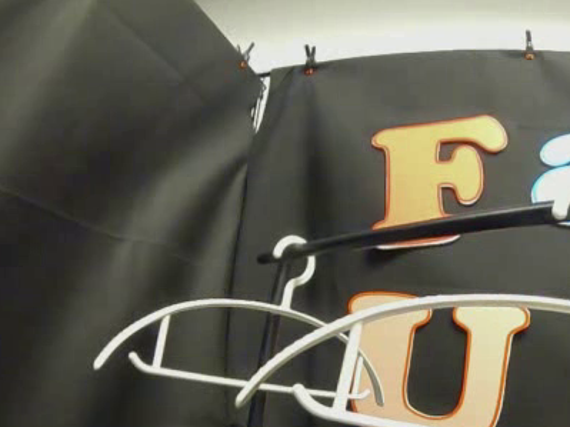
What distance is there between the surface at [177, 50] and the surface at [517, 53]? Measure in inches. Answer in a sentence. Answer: The estimated distance from the surface at [517, 53] to the surface at [177, 50] is 27.9 in.
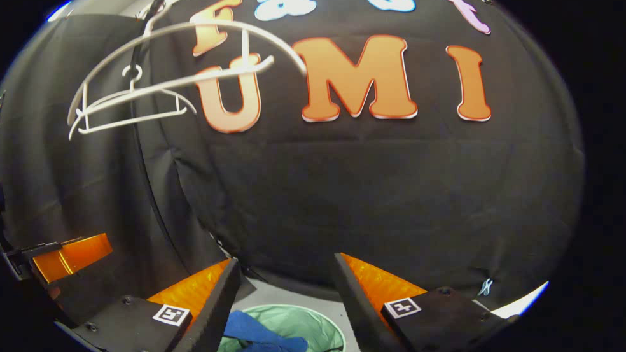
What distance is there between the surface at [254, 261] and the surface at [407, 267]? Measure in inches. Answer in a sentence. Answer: The estimated distance from the surface at [407, 267] to the surface at [254, 261] is 31.3 in.
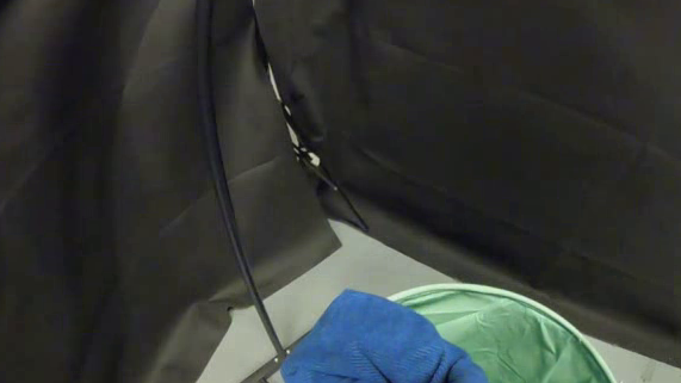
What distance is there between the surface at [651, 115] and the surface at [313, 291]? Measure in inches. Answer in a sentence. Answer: The estimated distance from the surface at [313, 291] to the surface at [651, 115] is 34.4 in.
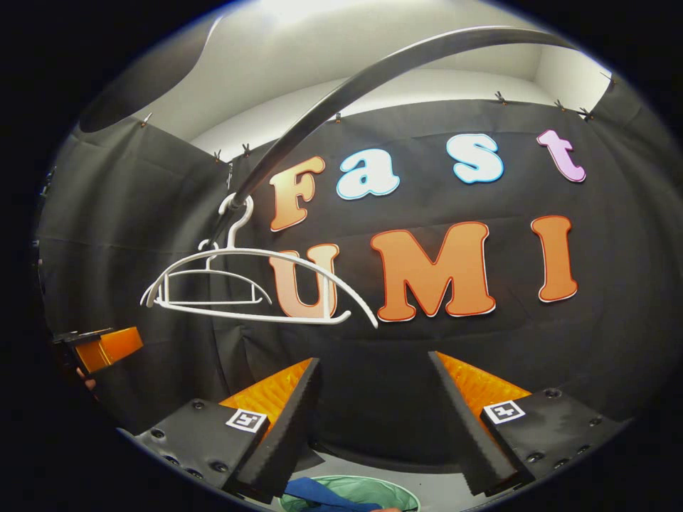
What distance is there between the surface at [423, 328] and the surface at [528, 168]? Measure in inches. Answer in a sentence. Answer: The estimated distance from the surface at [528, 168] to the surface at [423, 328] is 28.5 in.
